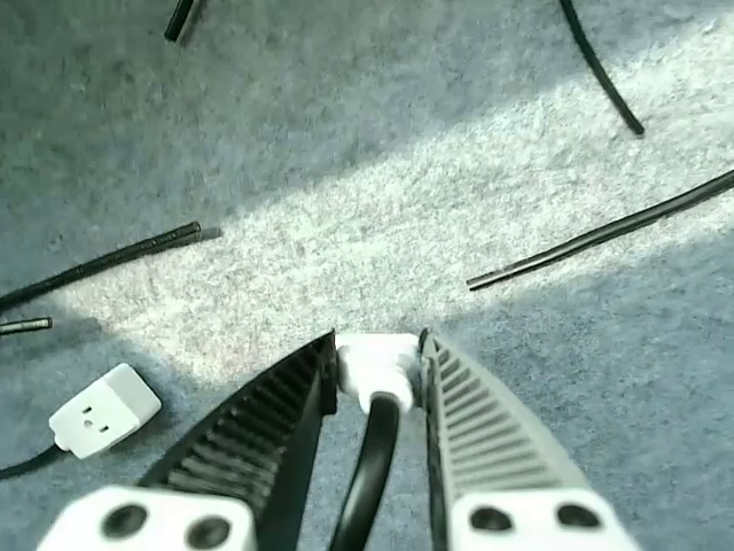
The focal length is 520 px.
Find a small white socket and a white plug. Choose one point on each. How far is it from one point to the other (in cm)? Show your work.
Small white socket: pixel (104, 409), depth ≈ 23.9 cm
White plug: pixel (375, 365), depth ≈ 12.9 cm
Difference across the image ≈ 12.9 cm
Depth difference = 23.9 − 12.9 = 11.0 cm
Total distance = √(difference across the image² + depth difference²) = √(12.9² + 11.0²) = 17.0 cm
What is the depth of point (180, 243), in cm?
23.9
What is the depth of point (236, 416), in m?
0.100
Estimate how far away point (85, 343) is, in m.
0.257
